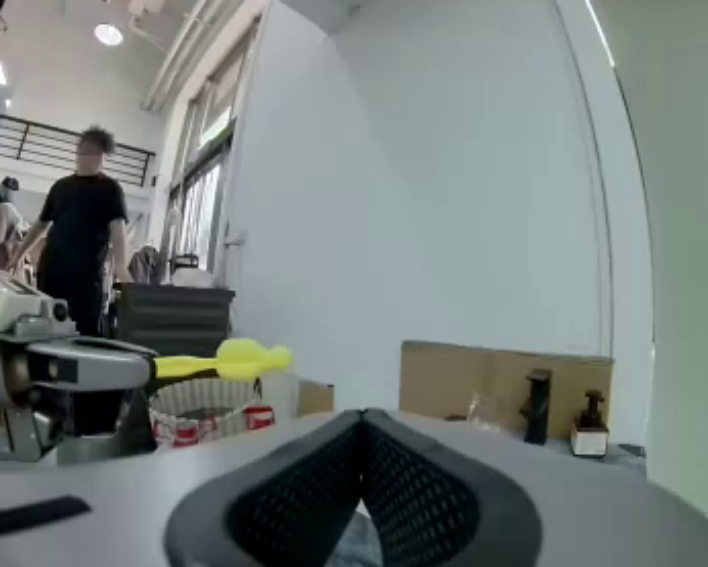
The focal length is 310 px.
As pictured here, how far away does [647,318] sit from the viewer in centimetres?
53.4

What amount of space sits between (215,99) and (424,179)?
4.43 m

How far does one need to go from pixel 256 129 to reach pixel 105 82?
212.18 inches

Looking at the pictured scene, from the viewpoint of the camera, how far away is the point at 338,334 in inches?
49.29

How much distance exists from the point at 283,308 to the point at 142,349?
130.3 cm

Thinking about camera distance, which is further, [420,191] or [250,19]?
[250,19]

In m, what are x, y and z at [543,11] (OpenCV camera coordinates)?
(0.635, -0.914, 0.708)

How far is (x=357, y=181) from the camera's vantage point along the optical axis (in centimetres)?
125.0

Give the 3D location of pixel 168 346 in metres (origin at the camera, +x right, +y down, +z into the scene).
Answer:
(-0.750, 0.264, 1.148)

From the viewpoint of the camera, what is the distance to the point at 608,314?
610 millimetres

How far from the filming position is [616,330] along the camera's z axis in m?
0.58

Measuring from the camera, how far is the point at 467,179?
2.978 feet

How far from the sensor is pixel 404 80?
3.637 ft

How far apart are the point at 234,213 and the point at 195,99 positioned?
4.40 m

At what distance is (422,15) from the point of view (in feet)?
3.48

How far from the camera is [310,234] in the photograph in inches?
56.54

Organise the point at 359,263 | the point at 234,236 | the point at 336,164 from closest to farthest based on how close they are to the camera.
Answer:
the point at 359,263
the point at 336,164
the point at 234,236

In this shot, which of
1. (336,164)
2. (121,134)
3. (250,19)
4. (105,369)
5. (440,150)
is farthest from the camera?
(121,134)

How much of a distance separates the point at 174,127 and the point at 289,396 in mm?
5493

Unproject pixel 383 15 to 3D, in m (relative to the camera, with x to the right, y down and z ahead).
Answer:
(0.136, -1.341, 1.223)

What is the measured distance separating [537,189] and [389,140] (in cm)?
61.9

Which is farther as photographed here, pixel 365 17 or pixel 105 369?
pixel 365 17
